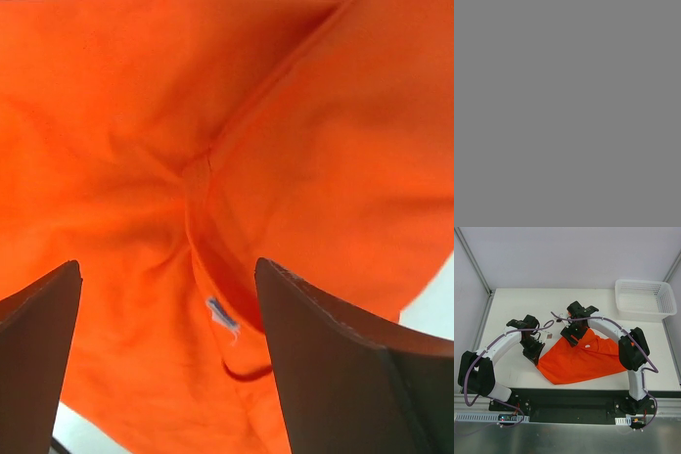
[request] Q: lateral offset of the small pale label near (220,315) from the end effector's fingertips. Measure in metres.
[reply] right: 0.032
[request] How far does the hand need to go straight ahead to be even with the small pale label near (220,315)? Measure in metres. Digits only.
[reply] 0.026
